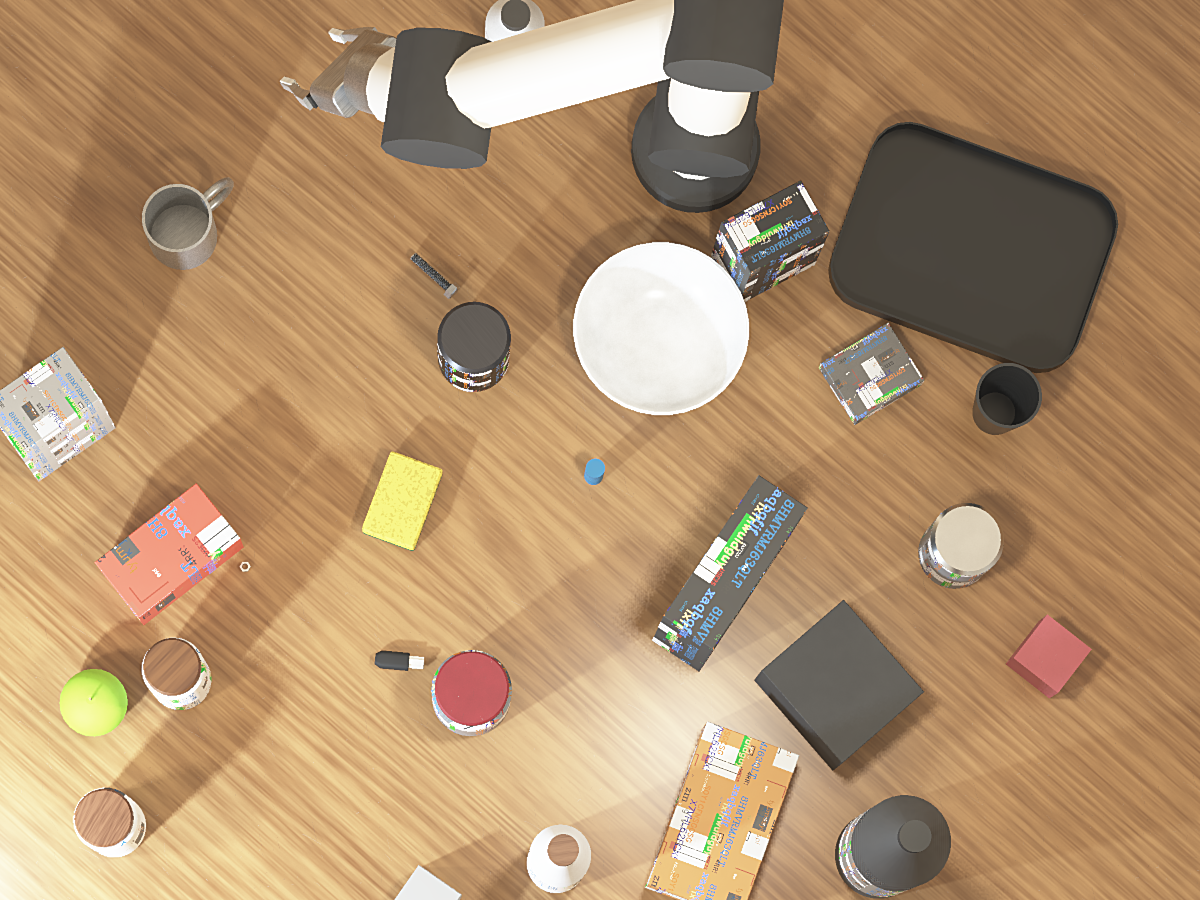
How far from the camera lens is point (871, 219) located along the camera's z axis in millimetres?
3881

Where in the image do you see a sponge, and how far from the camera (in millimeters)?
[402,501], 3789 millimeters

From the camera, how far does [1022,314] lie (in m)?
3.870

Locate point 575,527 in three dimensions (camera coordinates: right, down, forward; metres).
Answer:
(-0.025, 0.080, 3.818)

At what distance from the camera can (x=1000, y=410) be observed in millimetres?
3851

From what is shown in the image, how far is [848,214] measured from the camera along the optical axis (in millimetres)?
3860

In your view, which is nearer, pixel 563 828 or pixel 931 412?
pixel 563 828

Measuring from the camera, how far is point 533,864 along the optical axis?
3617 millimetres

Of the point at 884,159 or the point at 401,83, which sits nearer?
the point at 401,83

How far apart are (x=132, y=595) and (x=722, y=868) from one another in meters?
0.649

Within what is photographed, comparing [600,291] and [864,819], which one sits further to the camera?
[600,291]

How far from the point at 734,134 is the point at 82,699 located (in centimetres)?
85.9

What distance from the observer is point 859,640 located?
371.3 cm

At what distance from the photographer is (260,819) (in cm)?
375.6

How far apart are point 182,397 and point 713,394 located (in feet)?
1.793

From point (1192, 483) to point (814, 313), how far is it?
42.9cm

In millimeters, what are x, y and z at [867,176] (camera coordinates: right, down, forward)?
(280, -286, 3888)

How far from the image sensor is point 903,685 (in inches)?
145.96
